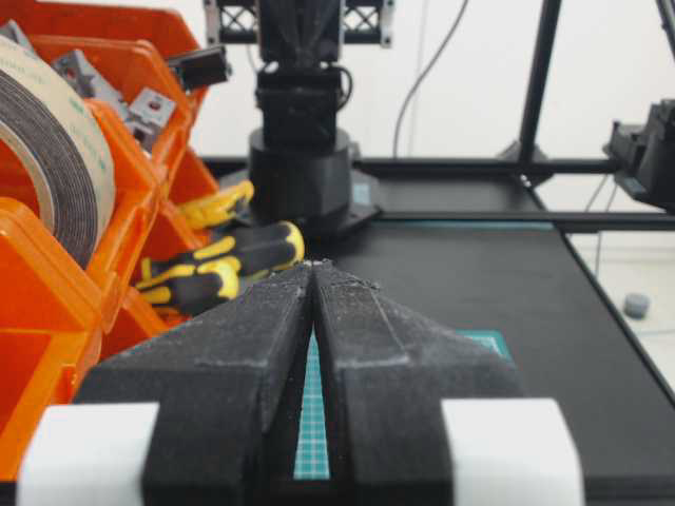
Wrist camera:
Which of these two is further from the camera: the point at (381, 181), the point at (363, 67)? -> point at (363, 67)
Please tell me the depth of the point at (87, 350) as seen from the camera. I need it in centimeters. -> 21.5
Looking from the camera, how much further away is the point at (569, 277) than the point at (236, 265) in centimeters? -> 34.0
In this picture, how far from the camera is the point at (390, 110) in centimeters? -> 218.3
Estimate how far the point at (87, 350) lies from the point at (281, 138) in the physical scene. I need it in centimeters. -> 62.2
